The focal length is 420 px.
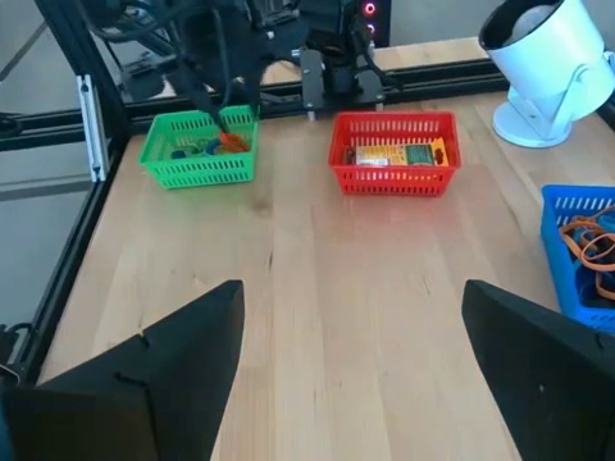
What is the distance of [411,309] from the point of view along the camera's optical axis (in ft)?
1.364

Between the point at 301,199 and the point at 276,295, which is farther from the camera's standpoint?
the point at 301,199

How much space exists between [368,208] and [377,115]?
0.435 feet

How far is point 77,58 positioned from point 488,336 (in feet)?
2.168

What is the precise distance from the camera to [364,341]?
0.399 metres

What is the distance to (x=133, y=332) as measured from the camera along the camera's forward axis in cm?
43.7

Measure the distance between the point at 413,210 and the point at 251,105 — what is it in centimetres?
22.6

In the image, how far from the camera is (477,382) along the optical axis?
0.361 meters

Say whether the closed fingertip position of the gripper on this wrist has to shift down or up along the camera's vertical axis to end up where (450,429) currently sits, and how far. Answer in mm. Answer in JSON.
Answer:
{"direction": "down", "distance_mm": 147}

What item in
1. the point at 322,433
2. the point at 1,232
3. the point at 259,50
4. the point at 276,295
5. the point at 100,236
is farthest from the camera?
the point at 1,232

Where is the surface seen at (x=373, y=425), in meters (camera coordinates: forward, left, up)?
(0.349, -0.056, -0.165)

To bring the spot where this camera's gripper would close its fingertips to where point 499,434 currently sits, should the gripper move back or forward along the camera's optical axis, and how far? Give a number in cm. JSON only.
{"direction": "forward", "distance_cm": 22.3}

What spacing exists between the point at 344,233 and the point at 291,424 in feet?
0.717

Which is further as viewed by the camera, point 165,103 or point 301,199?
point 165,103

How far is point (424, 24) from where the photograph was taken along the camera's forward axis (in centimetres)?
247.2

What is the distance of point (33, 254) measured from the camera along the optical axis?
167.1cm

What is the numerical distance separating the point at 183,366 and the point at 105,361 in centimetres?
1.2

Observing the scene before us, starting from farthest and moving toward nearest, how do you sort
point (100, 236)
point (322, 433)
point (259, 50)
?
point (100, 236)
point (259, 50)
point (322, 433)

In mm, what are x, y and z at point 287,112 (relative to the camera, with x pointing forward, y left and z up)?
(662, 31, 189)

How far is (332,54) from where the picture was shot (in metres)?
0.607

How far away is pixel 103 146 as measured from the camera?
616 millimetres

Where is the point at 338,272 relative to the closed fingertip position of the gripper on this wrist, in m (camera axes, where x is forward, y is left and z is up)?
(0.347, -0.021, -0.028)

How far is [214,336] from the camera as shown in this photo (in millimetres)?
84

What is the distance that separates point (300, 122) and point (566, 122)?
37.1 cm

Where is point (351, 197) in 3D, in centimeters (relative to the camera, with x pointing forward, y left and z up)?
(53.1, -5.7, 4.2)

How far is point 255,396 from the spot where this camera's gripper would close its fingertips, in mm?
305

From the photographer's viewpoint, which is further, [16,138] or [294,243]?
[16,138]
